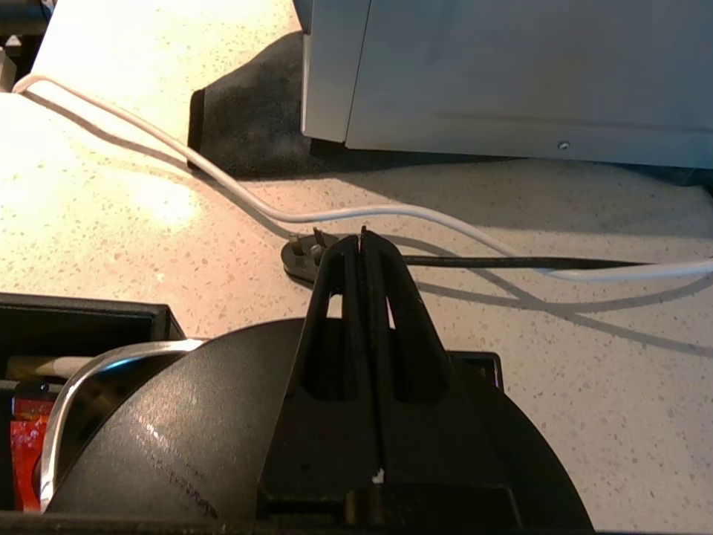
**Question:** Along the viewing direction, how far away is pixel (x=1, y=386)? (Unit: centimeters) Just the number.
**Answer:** 19.7

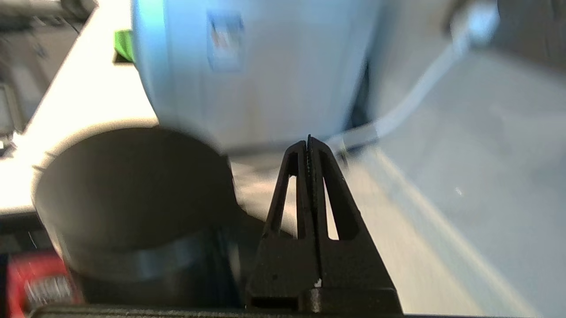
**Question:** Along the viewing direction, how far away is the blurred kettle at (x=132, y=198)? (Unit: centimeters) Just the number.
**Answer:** 17.0

